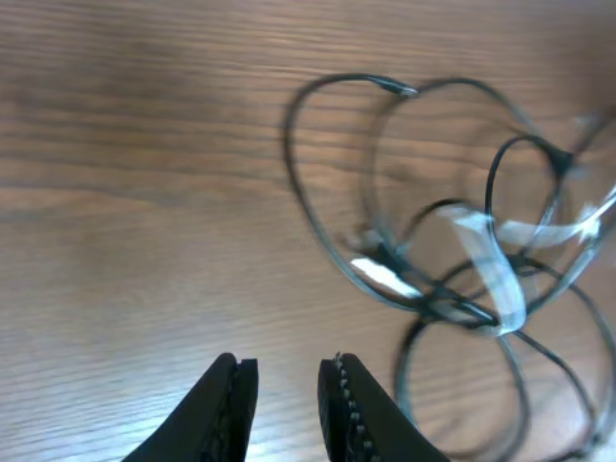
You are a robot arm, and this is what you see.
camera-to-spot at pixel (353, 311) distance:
294 millimetres
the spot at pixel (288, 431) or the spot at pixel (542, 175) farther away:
the spot at pixel (542, 175)
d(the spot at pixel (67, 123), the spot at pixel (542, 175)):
382 millimetres
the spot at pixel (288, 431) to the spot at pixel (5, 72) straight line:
274 millimetres
